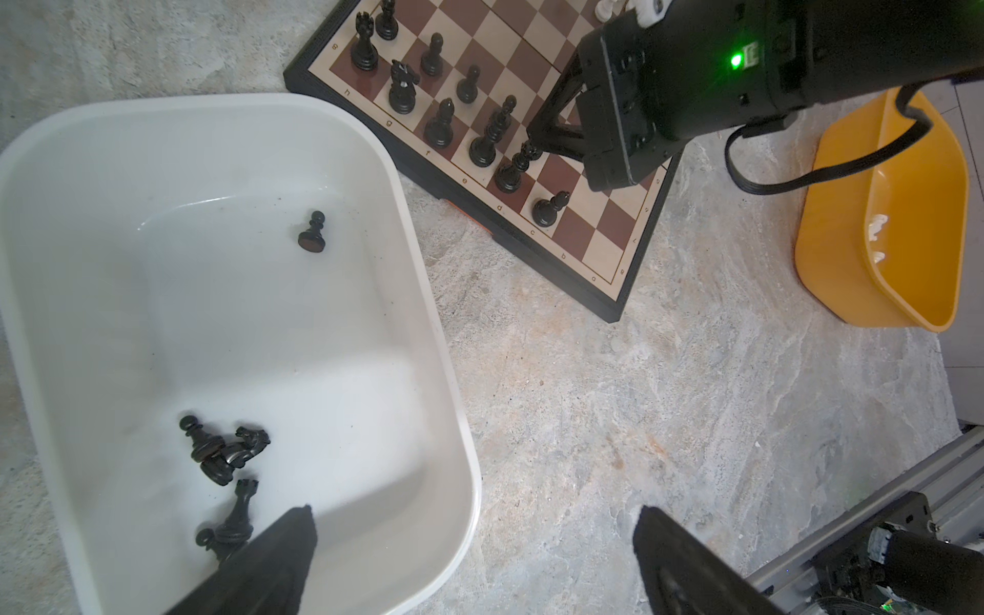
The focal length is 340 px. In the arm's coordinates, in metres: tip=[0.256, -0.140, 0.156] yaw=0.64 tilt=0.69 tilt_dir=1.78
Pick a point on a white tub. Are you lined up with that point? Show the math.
White tub: at (169, 304)
Spot straight below the gripper: (400, 441)
Offset right in the image ≈ -0.135 m
Offset up in the image ≈ 0.080 m
Image right, in the arm's axes = (cos(yaw), sin(yaw)) = (cos(0.64), sin(0.64)) = (0.802, 0.597)
Image up, in the arm's axes = (-sin(yaw), cos(yaw)) = (-0.597, 0.802)
Move = offset right * image right + offset up * image up = -0.135 * (0.802, 0.597) + 0.080 * (-0.597, 0.802) = (-0.156, -0.016) m
Target = tip + move = (0.256, -0.140) + (-0.156, -0.016) = (0.100, -0.156) m
Length of the move = sqrt((-0.156)^2 + (-0.016)^2) = 0.157 m
Lined up (within 0.02 m)? 0.157 >= 0.02, so no
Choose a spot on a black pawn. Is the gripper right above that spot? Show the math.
Black pawn: at (545, 212)
Spot straight below the gripper: (400, 441)
Offset right in the image ≈ 0.100 m
Offset up in the image ≈ 0.154 m
Image right, in the arm's axes = (cos(yaw), sin(yaw)) = (cos(0.64), sin(0.64)) = (0.802, 0.597)
Image up, in the arm's axes = (-sin(yaw), cos(yaw)) = (-0.597, 0.802)
Move = offset right * image right + offset up * image up = 0.100 * (0.802, 0.597) + 0.154 * (-0.597, 0.802) = (-0.012, 0.183) m
Target = tip + move = (0.256, -0.140) + (-0.012, 0.183) = (0.244, 0.043) m
Length of the move = sqrt((-0.012)^2 + 0.183^2) = 0.183 m
Lined up (within 0.02 m)? 0.183 >= 0.02, so no
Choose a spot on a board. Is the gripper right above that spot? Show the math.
Board: at (517, 39)
Spot straight below the gripper: (400, 441)
Offset right in the image ≈ 0.083 m
Offset up in the image ≈ 0.294 m
Image right, in the arm's axes = (cos(yaw), sin(yaw)) = (cos(0.64), sin(0.64)) = (0.802, 0.597)
Image up, in the arm's axes = (-sin(yaw), cos(yaw)) = (-0.597, 0.802)
Move = offset right * image right + offset up * image up = 0.083 * (0.802, 0.597) + 0.294 * (-0.597, 0.802) = (-0.109, 0.285) m
Target = tip + move = (0.256, -0.140) + (-0.109, 0.285) = (0.147, 0.145) m
Length of the move = sqrt((-0.109)^2 + 0.285^2) = 0.305 m
Lined up (within 0.02 m)? 0.305 >= 0.02, so no
